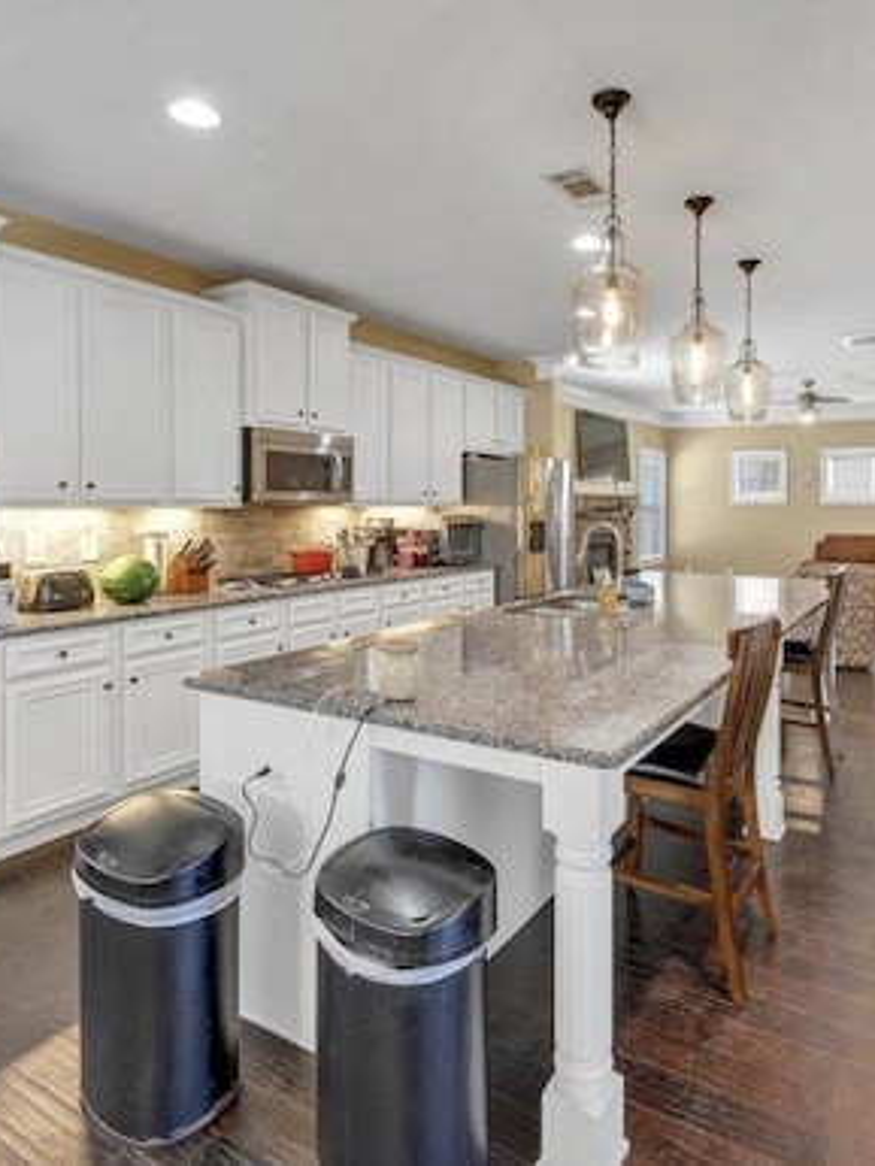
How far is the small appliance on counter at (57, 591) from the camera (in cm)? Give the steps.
Endpoints: (24, 593), (94, 589)
True span ≈ 29.5 cm
Span in pixels = √((94 − 24)² + (593 − 589)²) = 70 px
Focal length ≈ 780 px
Depth = focal length × true span ÷ span in pixels = 780 × 29.5 ÷ 70 = 328.7 cm
